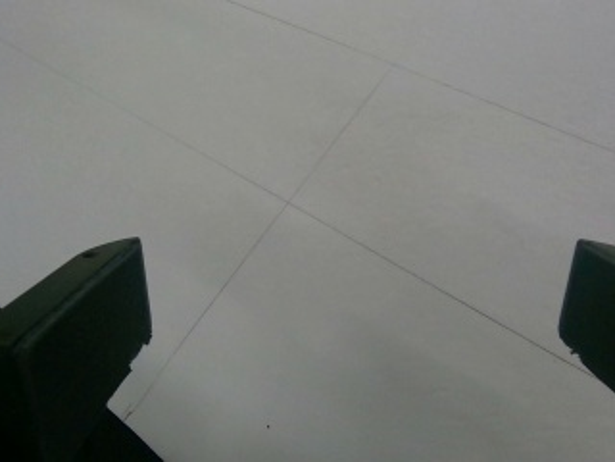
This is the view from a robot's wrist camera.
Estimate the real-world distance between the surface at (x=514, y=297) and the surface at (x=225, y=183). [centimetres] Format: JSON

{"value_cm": 13.3}

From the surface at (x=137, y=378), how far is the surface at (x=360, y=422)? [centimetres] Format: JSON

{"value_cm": 9.0}

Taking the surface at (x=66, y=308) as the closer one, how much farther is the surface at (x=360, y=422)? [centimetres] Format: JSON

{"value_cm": 8.6}

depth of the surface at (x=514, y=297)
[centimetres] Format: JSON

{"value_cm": 15.9}

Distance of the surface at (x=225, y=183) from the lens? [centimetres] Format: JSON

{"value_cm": 19.9}

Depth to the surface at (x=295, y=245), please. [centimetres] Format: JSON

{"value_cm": 18.1}

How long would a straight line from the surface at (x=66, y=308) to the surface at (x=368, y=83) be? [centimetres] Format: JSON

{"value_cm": 18.3}

